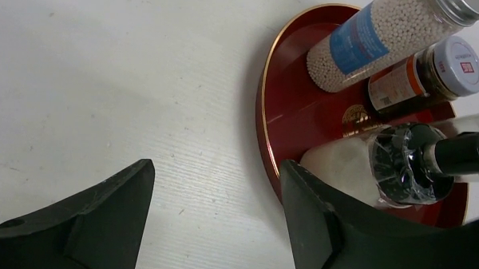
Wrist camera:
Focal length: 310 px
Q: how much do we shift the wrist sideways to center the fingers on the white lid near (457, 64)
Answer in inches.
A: Roughly 8.8 in right.
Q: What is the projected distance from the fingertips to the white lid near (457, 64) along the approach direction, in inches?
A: Still 6.0 in.
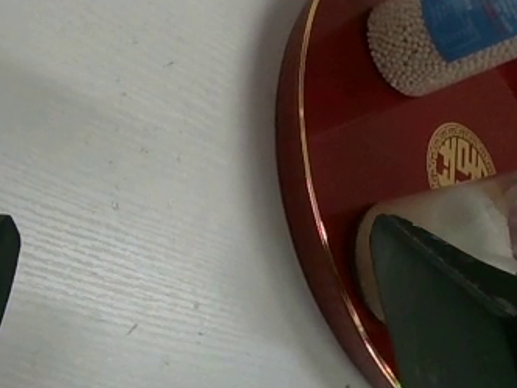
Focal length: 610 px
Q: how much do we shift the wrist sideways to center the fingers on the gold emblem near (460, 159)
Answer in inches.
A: Roughly 6.0 in right.
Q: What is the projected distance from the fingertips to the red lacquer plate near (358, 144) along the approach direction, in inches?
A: Still 4.8 in.
